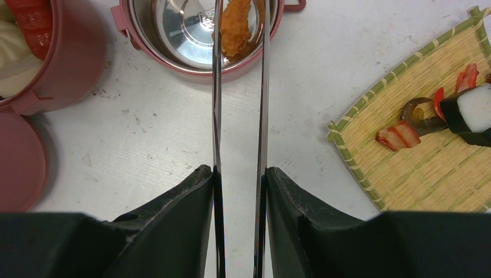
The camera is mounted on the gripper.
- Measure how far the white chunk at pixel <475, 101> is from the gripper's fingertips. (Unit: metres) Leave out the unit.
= 0.264
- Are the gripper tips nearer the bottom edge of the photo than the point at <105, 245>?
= no
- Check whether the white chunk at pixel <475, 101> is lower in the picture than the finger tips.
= no
